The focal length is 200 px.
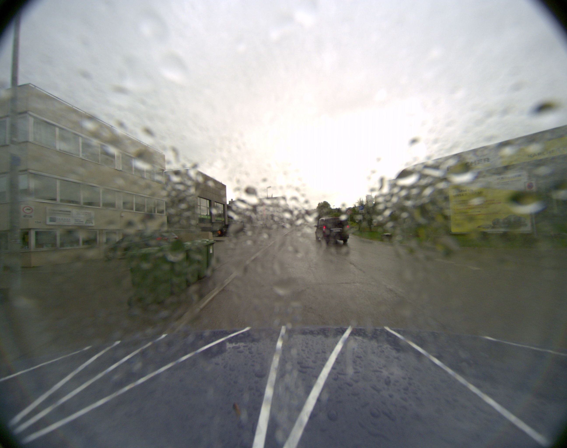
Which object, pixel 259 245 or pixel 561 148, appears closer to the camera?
pixel 259 245

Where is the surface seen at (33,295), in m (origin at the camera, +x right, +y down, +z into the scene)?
(-6.66, 1.83, 5.28)

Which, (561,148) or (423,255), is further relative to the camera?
(561,148)

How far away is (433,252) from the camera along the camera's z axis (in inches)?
389

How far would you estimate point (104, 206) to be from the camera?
52.0ft

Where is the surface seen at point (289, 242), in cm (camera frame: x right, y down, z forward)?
(45, 134, 1643)

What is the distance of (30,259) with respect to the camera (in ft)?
35.7

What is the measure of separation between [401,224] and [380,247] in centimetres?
2009

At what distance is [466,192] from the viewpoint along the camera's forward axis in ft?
44.4

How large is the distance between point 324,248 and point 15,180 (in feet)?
59.0

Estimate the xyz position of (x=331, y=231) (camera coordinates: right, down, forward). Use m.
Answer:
(3.07, 0.34, 12.92)

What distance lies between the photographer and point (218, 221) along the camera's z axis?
106 feet

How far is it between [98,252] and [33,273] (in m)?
6.12

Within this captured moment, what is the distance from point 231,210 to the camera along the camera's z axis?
46.0 meters

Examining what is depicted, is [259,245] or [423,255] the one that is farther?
[259,245]

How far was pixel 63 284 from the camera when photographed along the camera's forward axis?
245 inches

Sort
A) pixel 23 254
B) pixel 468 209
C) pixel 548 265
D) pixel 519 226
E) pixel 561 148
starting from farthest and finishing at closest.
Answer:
pixel 561 148
pixel 468 209
pixel 519 226
pixel 23 254
pixel 548 265

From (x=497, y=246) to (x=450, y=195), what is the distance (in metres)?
4.79

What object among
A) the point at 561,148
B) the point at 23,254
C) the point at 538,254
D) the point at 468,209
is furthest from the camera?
the point at 561,148

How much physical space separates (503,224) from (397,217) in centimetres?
1656

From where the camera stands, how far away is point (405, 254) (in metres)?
9.29

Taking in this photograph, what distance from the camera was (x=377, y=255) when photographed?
9.28 m

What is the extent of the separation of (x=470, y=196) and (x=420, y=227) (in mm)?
12490
